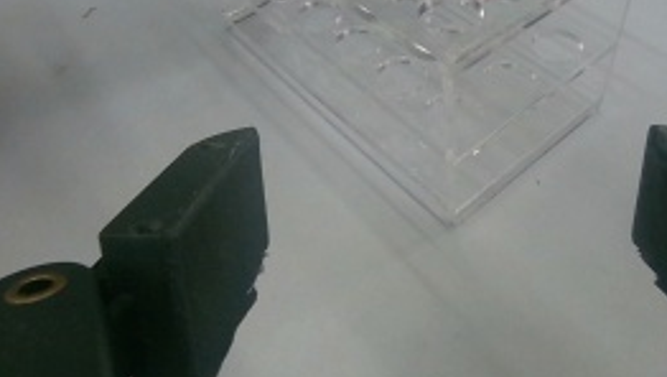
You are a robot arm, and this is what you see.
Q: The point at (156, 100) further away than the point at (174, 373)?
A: yes
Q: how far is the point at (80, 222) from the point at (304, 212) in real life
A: 80 mm
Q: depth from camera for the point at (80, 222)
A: 209 mm
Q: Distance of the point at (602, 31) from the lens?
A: 223 mm
